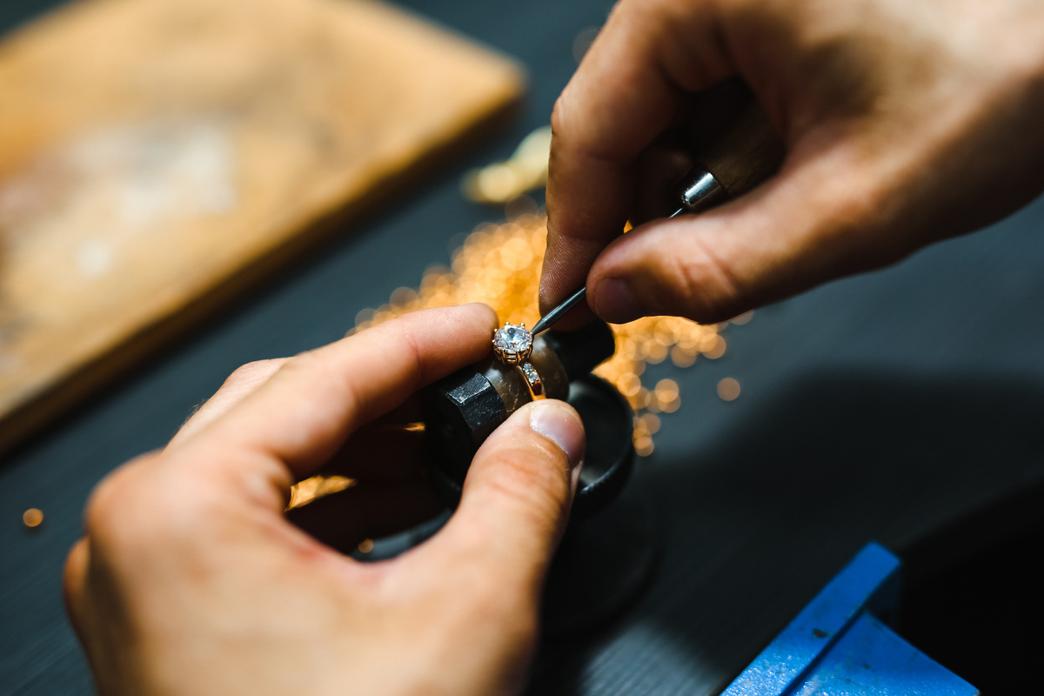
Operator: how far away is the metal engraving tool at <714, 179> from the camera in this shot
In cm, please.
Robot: Around 19.3 centimetres.
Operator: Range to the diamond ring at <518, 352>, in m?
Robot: Around 0.201 metres.
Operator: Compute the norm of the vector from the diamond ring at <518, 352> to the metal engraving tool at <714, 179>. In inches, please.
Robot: Around 2.2 inches.
